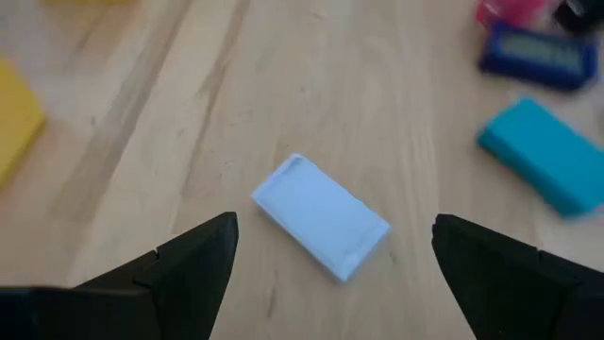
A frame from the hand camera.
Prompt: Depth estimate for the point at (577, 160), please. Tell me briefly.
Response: It's roughly 157 mm from the lens.

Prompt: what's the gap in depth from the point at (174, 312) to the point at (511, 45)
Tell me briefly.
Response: That's about 133 mm.

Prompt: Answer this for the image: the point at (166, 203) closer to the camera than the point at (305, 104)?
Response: Yes

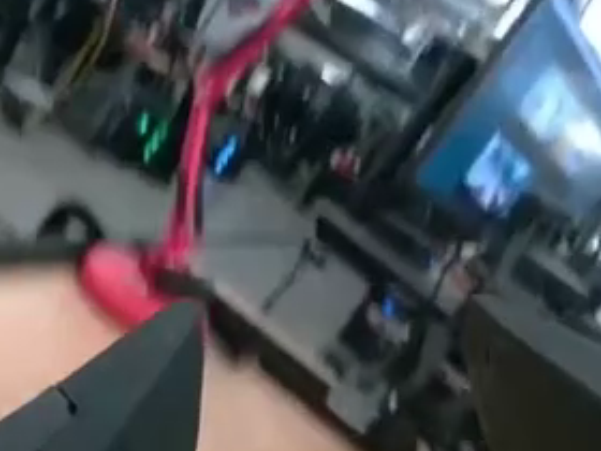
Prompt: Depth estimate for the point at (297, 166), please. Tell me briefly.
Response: It's roughly 4915 mm from the lens.

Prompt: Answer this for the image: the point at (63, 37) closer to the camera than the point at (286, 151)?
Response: Yes

